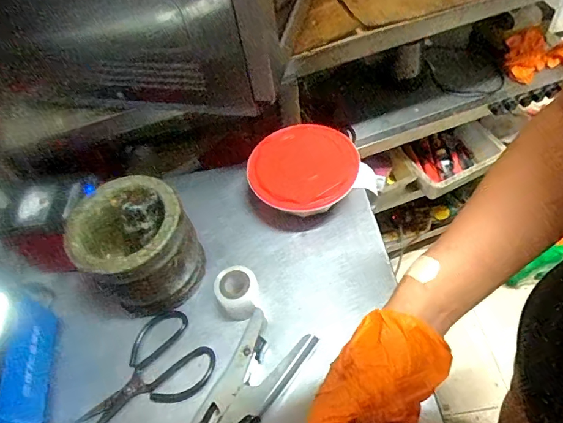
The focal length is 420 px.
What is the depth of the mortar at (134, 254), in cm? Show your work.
Edge pixels: (96, 188), (186, 300)
True size ≈ 18.7 cm
Apparent size = √((186 − 96)² + (300 − 188)²) = 144 px
Depth = focal length × true size ÷ apparent size = 420 × 18.7 ÷ 144 = 54.5 cm
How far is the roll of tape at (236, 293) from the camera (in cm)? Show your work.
Edge pixels: (236, 265), (236, 320)
True size ≈ 7.2 cm
Apparent size = 320 − 265 = 55 px
Depth = focal length × true size ÷ apparent size = 420 × 7.2 ÷ 55 = 55.0 cm
